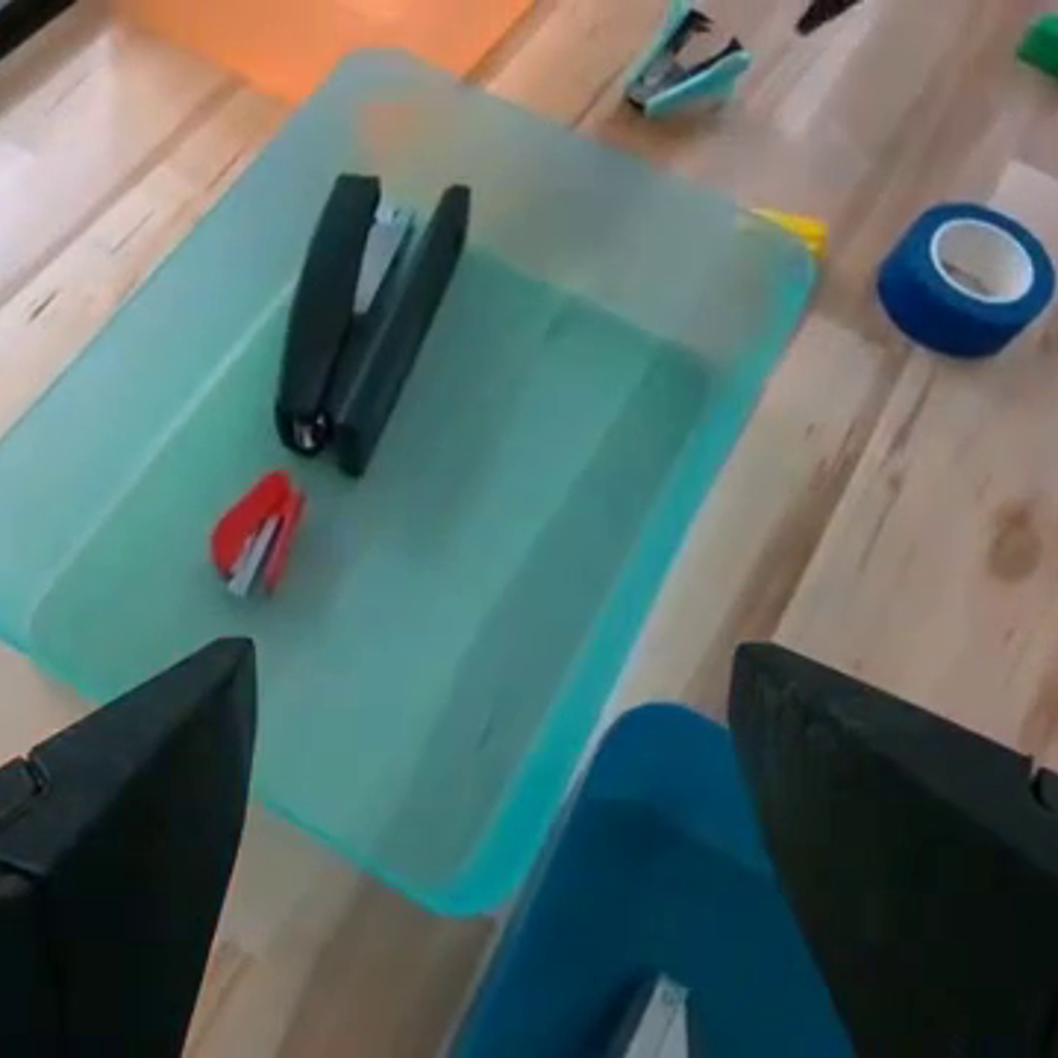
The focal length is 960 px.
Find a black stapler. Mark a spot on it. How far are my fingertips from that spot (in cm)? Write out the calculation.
Where the fingertips would meet: pixel (500, 704), depth ≈ 11.0 cm
Black stapler: pixel (377, 274), depth ≈ 36.2 cm
Ahead = object depth - fingertip depth = 36.2 - 11.0 = 25.2 cm
Right of the fingertips ≈ -2.3 cm
Down from the fingertips ≈ -11.9 cm
Total distance = √(ahead² + right² + down²) = √(25.2² + (-2.3)² + (-11.9)²) = 28.0 cm
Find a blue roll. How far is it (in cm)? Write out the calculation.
Pixel: (965, 280)
Edge pixels: (908, 335), (1021, 223)
Size in pixels = √((1021 - 908)² + (335 - 223)²) = 159 px
Actual size ≈ 6.9 cm
Distance = focal length · actual size / size in pixels = 960 · 6.9 / 159 = 41.7 cm
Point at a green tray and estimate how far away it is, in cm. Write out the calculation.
Pixel: (448, 621)
Edge pixels: (144, 285), (650, 597)
Size in pixels = √((650 - 144)² + (597 - 285)²) = 594 px
Actual size ≈ 20.1 cm
Distance = focal length · actual size / size in pixels = 960 · 20.1 / 594 = 32.5 cm
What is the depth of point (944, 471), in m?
0.373
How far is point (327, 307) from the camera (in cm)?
34.8
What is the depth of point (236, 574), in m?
0.318
